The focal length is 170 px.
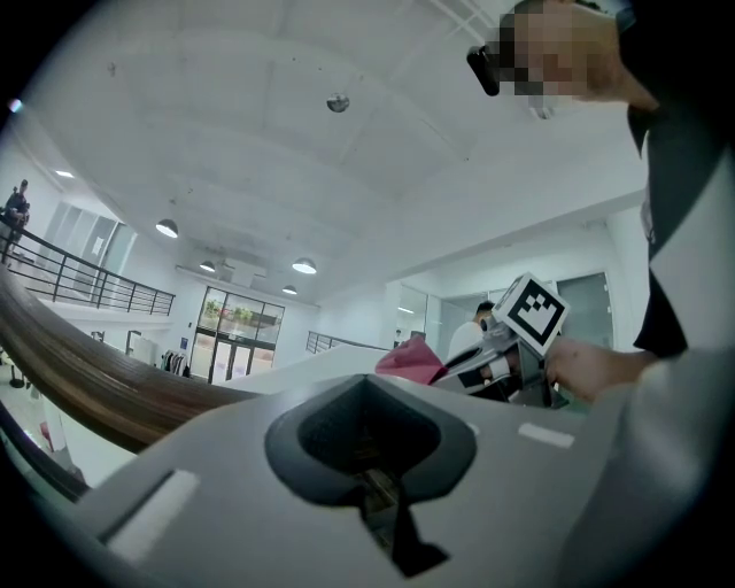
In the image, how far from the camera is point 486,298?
289.5 centimetres

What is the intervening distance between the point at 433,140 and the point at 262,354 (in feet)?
25.294

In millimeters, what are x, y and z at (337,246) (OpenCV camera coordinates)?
(-739, -1250, 4425)

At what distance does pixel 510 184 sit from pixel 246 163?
12.313 ft

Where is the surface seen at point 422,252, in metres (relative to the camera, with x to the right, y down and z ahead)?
(0.713, -0.527, 2.090)

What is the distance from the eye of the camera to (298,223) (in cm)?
368.7

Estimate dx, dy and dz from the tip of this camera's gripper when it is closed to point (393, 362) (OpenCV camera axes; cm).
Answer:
(2.8, 3.6, 10.5)

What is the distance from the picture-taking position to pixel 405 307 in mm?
3465

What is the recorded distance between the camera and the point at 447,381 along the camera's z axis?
0.557ft

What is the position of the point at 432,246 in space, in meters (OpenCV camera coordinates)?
(0.799, -0.568, 1.953)

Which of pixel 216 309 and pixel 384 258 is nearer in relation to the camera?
pixel 384 258

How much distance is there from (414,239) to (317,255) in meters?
3.268

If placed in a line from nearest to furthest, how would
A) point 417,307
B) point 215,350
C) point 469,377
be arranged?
point 469,377
point 417,307
point 215,350

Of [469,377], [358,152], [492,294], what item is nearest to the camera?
[469,377]

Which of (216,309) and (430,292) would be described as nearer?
(430,292)

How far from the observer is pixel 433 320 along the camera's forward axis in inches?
142.83

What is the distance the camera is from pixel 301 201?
3099 mm

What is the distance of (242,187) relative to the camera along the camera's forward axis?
2.723m

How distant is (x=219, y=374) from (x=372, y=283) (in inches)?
259.37

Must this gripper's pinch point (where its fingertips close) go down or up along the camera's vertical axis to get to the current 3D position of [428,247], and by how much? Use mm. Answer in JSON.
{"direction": "up", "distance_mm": 620}

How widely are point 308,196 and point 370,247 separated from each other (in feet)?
5.141

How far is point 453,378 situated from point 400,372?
65 mm

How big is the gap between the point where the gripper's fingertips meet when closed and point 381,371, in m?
0.118

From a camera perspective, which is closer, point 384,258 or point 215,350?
point 384,258

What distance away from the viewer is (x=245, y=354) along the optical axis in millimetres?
5614

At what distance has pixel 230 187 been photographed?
267.3 cm

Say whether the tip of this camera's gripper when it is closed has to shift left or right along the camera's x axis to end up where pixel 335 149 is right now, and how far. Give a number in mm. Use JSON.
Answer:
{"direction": "left", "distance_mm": 434}
